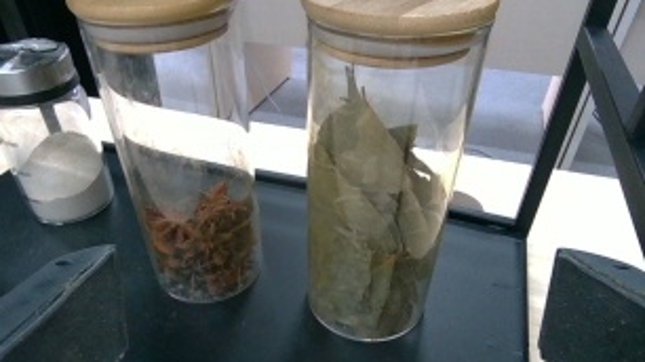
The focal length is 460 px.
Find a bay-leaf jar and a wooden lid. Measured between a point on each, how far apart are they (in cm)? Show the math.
Bay-leaf jar: pixel (401, 28), depth: about 13.8 cm
Wooden lid: pixel (374, 7), depth: about 14.5 cm
Difference in the image plane: about 1.2 cm
Depth difference = 14.5 - 13.8 = 0.7 cm
Distance = sqrt(difference in the image plane^2 + depth difference^2) = sqrt(1.2^2 + 0.7^2) = 1.4 cm
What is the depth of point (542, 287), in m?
0.278
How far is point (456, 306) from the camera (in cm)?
25.4
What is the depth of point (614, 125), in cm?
14.8
